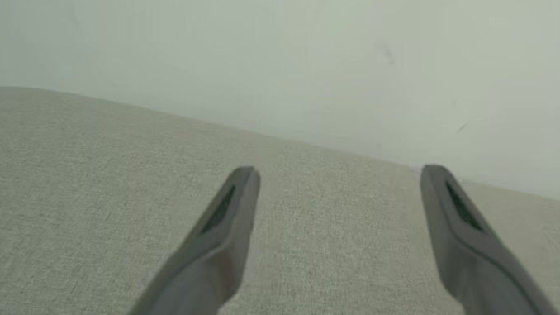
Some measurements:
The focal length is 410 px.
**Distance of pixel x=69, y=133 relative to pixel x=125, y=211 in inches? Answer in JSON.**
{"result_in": 4.5}

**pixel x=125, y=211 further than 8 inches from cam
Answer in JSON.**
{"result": true}

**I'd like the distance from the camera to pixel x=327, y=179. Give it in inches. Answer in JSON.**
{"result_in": 14.1}

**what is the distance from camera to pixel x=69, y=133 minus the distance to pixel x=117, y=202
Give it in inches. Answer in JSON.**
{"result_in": 2.6}

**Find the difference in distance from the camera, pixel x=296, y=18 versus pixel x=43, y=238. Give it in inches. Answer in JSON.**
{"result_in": 11.4}

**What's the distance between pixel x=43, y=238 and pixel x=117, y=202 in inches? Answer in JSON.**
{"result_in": 1.9}

